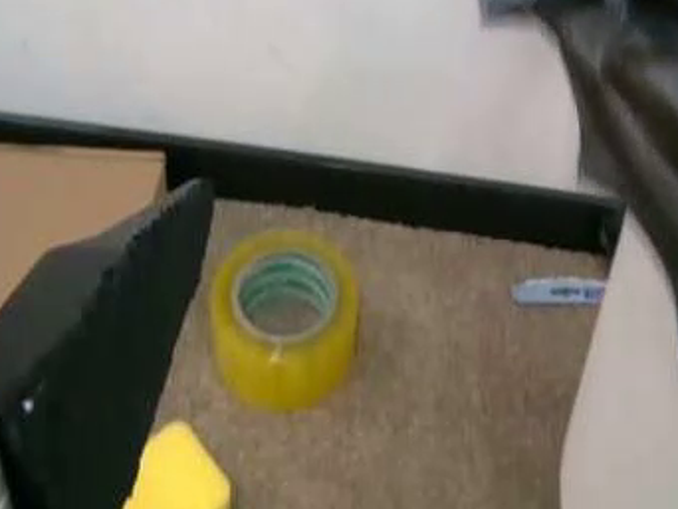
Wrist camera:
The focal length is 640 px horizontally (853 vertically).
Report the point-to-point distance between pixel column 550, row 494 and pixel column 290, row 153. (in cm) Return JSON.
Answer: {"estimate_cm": 33.8}
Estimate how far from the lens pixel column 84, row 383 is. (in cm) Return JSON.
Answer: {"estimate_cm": 8.7}
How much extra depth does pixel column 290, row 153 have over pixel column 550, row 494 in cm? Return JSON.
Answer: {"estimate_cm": 14.9}
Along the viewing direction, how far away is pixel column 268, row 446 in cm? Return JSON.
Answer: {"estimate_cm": 51.3}
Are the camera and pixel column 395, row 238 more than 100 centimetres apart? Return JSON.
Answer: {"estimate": false}
